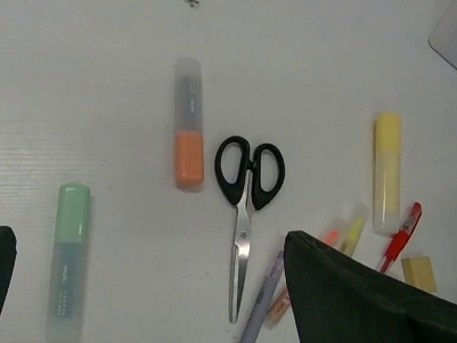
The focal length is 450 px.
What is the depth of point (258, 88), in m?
0.422
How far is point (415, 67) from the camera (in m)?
0.476
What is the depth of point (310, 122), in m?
0.425
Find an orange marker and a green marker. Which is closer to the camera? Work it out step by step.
Orange marker: at (188, 94), depth ≈ 38.9 cm
Green marker: at (65, 316), depth ≈ 31.7 cm
Comparison: 31.7 < 38.9
Closer: green marker
